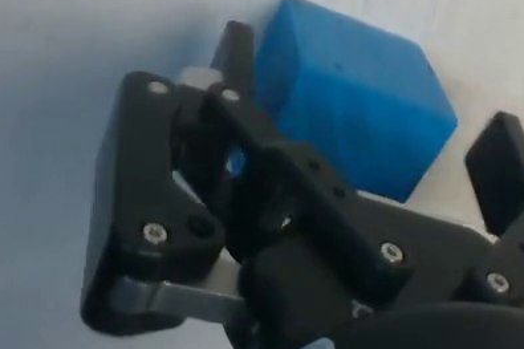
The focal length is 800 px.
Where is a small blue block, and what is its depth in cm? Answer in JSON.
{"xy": [344, 85], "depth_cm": 21.9}
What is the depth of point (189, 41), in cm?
26.4
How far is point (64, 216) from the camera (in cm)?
30.3
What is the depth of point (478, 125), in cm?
28.8
